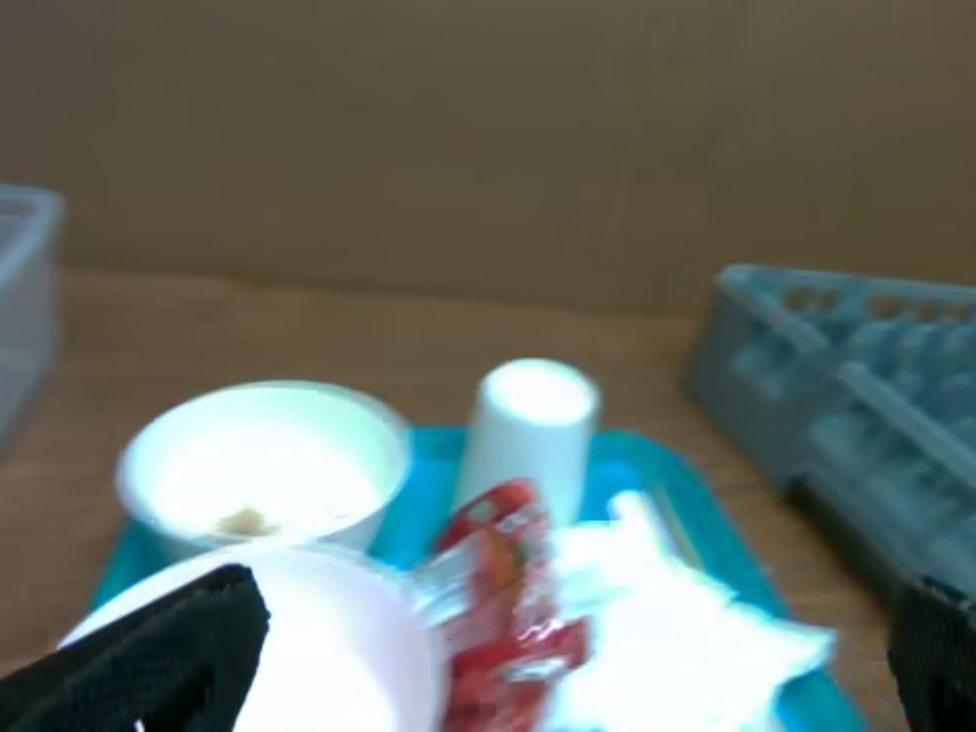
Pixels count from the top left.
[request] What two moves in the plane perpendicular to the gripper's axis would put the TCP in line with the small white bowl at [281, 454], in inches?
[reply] 6.0 inches to the left; 4.6 inches down.
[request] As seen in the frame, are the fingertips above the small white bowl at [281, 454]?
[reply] No.
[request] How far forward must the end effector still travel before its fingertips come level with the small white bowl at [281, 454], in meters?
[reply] 0.213 meters.
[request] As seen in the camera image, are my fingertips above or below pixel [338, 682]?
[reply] Above.
